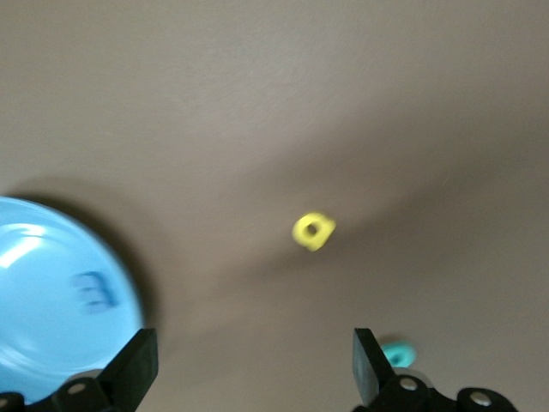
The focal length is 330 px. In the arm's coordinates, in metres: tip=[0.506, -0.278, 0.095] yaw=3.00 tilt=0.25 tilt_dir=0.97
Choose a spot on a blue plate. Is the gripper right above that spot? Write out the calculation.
Blue plate: at (71, 309)
Where the gripper would land: (278, 249)
Error right in the image ≈ -0.182 m
Error up in the image ≈ -0.059 m
Image right, in the arm's axes = (cos(yaw), sin(yaw)) = (cos(3.00), sin(3.00)) = (-0.990, 0.141)
Image up, in the arm's axes = (-sin(yaw), cos(yaw)) = (-0.141, -0.990)
Move = error right * image right + error up * image up = -0.182 * (-0.990, 0.141) + (-0.059) * (-0.141, -0.990) = (0.188, 0.033) m
New position = tip + move = (0.506, -0.278) + (0.188, 0.033) = (0.694, -0.245) m
Distance to move = sqrt(0.188^2 + 0.033^2) = 0.191 m
Lined up (within 0.02 m)? 0.191 >= 0.02, so no
